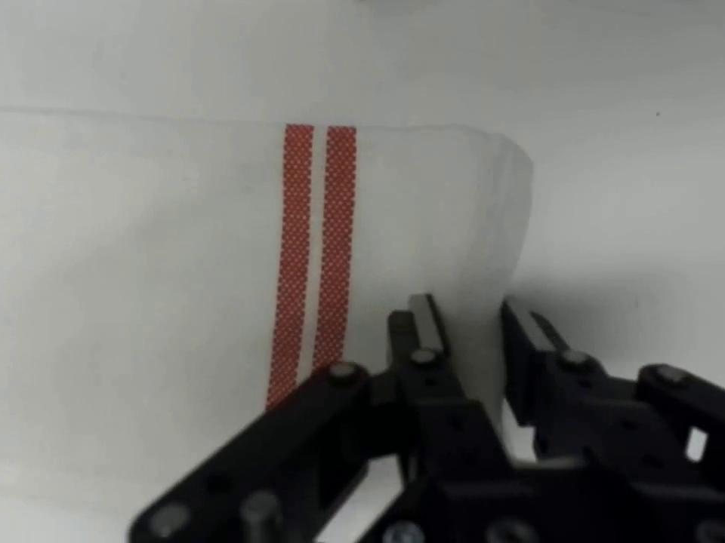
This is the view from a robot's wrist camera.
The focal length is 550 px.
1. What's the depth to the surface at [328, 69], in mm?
197 millimeters
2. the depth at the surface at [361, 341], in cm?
19.3 centimeters
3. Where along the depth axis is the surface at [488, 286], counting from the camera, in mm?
182 millimeters
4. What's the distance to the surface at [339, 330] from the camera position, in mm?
194 millimeters
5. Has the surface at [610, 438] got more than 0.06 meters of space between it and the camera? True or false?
true
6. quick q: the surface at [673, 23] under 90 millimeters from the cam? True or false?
false
